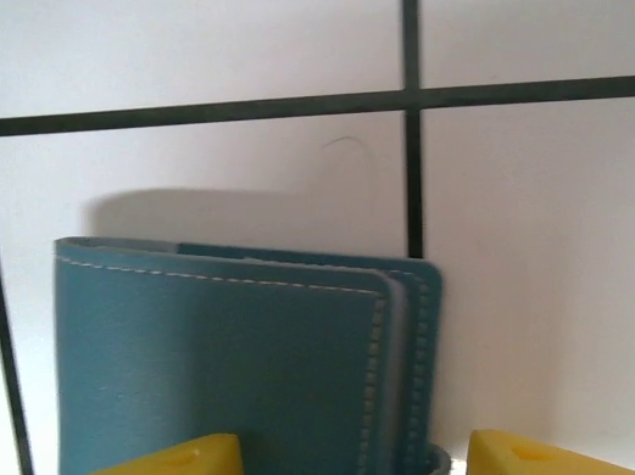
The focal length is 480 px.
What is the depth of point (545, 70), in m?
0.094
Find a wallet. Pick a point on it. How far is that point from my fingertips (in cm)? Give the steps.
Where the fingertips would meet: pixel (353, 457), depth ≈ 9.3 cm
Wallet: pixel (290, 351), depth ≈ 9.0 cm
Ahead = object depth − fingertip depth = 9.0 − 9.3 = -0.3 cm
Right of the fingertips ≈ -1.2 cm
Down from the fingertips ≈ -2.1 cm
Distance = √(ahead² + right² + down²) = √((-0.3)² + (-1.2)² + (-2.1)²) = 2.4 cm
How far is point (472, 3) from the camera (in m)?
0.093
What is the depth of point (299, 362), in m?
0.091
